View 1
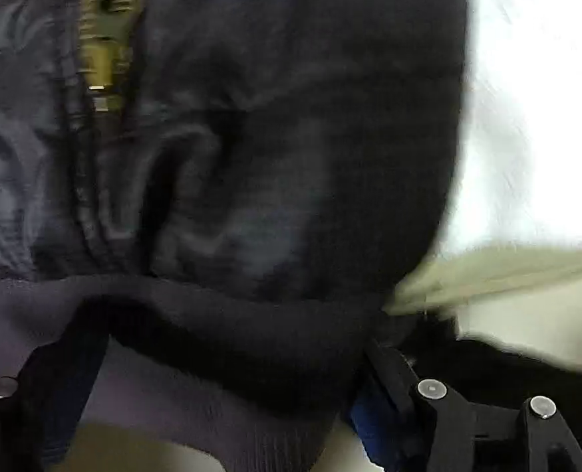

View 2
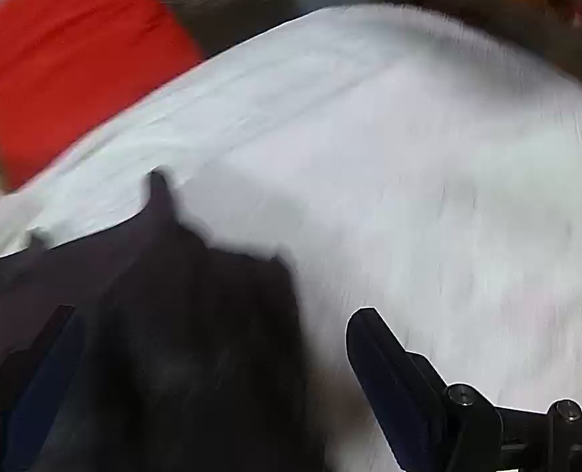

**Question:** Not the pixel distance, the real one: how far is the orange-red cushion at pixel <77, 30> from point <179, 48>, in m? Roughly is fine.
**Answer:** 0.18 m

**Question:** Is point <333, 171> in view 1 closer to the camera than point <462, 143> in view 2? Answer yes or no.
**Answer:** yes

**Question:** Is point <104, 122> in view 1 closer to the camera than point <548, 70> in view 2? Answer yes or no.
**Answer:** yes

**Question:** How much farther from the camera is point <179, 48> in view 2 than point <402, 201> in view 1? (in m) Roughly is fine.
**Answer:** 0.50 m

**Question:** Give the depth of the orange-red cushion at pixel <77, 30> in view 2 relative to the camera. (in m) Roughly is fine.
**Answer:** 0.54 m

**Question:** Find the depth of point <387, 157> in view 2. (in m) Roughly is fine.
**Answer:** 0.30 m

